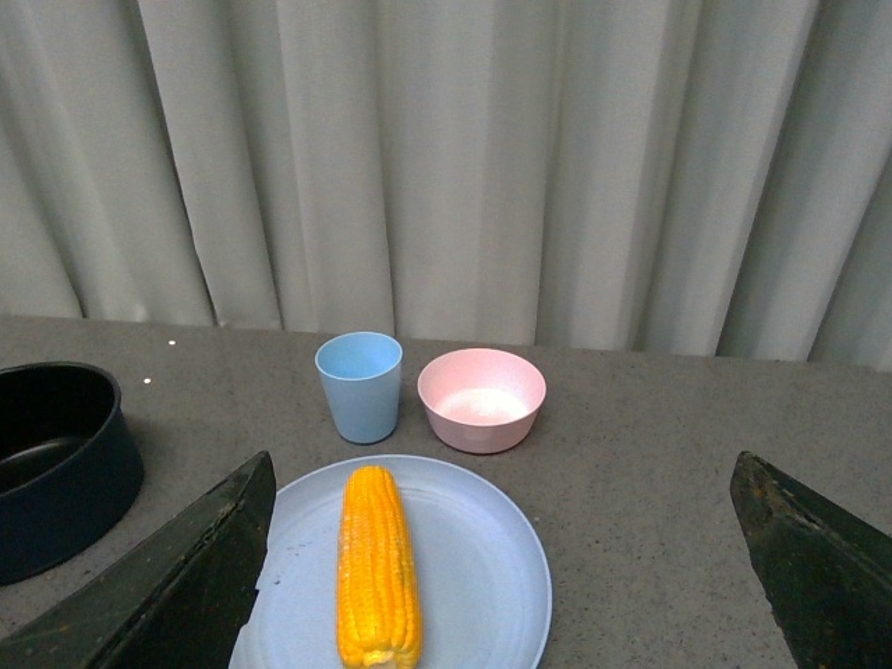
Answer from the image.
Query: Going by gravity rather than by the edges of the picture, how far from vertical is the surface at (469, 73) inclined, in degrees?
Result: 1 degree.
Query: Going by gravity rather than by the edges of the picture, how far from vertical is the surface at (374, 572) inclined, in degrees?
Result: 84 degrees.
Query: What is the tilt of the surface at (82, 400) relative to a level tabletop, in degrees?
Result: 88 degrees.
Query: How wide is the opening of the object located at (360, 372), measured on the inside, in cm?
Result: 7.1 centimetres.
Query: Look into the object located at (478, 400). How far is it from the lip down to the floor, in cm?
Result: 4.4 centimetres.
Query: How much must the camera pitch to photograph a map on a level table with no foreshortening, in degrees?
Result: 59 degrees.
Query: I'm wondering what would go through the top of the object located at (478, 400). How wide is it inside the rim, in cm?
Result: 11.0 centimetres.
